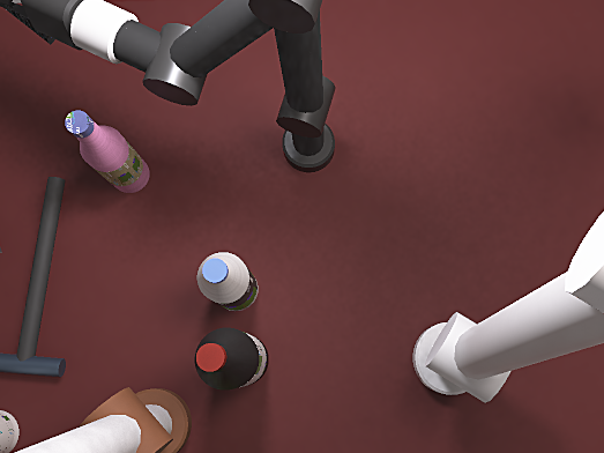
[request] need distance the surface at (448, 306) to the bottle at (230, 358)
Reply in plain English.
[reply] From the surface at (448, 306) to the bottle at (230, 358) it is 40.2 centimetres.
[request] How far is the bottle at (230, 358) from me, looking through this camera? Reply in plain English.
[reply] The bottle at (230, 358) lies at roughly 76.0 centimetres from the camera.
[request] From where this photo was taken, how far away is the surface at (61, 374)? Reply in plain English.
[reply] In this image, the depth of the surface at (61, 374) is roughly 100.6 centimetres.
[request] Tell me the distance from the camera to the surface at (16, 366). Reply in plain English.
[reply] By my estimate, the surface at (16, 366) is 99.5 centimetres from the camera.
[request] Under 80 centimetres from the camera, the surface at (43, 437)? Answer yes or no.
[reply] No
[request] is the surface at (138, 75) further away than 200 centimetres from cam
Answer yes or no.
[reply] No
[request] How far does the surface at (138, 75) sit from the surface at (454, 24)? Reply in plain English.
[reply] The estimated distance from the surface at (138, 75) to the surface at (454, 24) is 52.9 centimetres.
